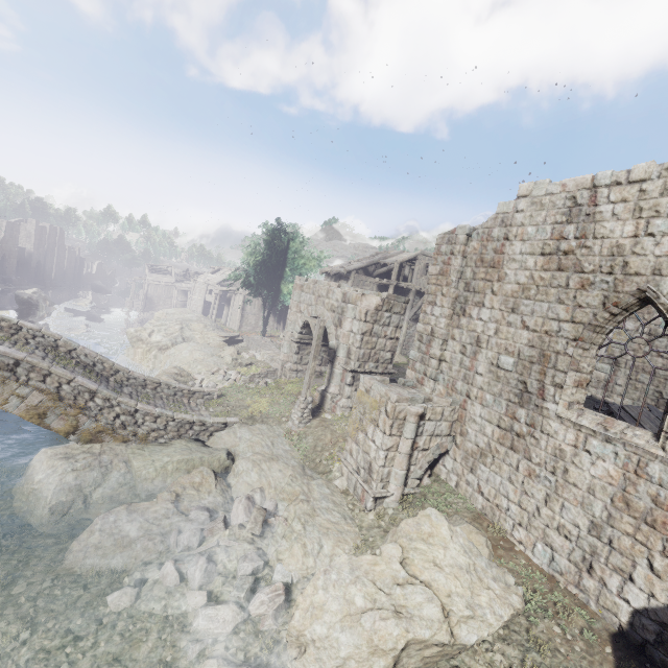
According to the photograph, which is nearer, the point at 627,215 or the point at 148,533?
the point at 627,215

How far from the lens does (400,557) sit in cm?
662

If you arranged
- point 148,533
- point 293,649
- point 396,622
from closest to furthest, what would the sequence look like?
point 396,622
point 293,649
point 148,533

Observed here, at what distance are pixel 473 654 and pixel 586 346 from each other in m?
7.05

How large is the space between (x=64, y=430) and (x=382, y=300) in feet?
43.1

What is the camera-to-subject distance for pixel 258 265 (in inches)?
1334

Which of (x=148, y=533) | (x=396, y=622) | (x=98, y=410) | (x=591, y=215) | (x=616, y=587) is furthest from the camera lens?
(x=98, y=410)

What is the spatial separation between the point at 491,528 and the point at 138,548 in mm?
9357

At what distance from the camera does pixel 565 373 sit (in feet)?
27.5

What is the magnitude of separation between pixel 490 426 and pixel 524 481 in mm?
1651

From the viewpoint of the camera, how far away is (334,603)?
6168 millimetres

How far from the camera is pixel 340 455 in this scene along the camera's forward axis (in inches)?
463

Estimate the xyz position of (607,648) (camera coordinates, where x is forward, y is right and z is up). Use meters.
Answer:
(6.54, 5.36, -6.16)

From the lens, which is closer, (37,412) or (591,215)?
(591,215)

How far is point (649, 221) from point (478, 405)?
19.9 feet

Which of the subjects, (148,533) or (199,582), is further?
(148,533)

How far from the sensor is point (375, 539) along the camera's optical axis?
30.2 ft

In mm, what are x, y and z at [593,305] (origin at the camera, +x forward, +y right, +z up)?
(8023, 6231, 690)

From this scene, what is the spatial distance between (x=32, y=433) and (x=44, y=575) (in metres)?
8.36

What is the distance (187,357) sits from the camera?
25.0 meters

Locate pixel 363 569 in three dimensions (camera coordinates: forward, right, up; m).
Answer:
(6.54, 0.58, -4.61)

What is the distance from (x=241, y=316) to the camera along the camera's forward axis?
142 feet

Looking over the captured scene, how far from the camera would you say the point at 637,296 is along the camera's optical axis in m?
7.33
